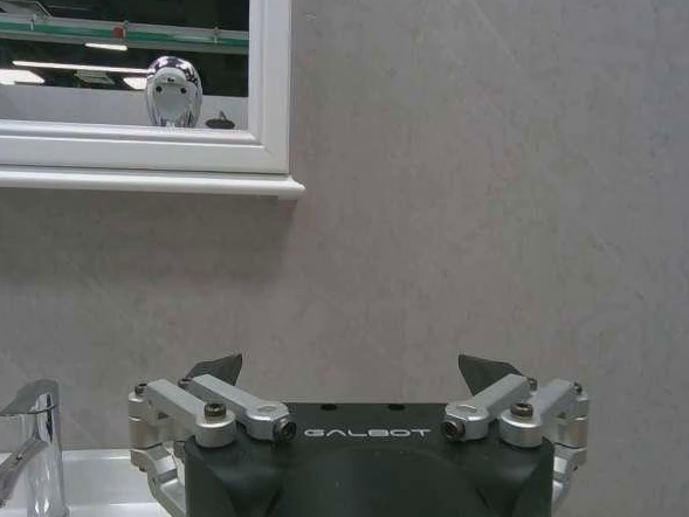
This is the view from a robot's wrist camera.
[INFO] depth of point (350, 216): 647mm
[INFO] depth at point (180, 322): 625mm
[INFO] Distance (point (180, 322), point (427, 176)): 405mm
[INFO] more remote of point (268, 57) and point (461, 269): point (461, 269)
[INFO] point (356, 28)–point (667, 166) distance: 520mm
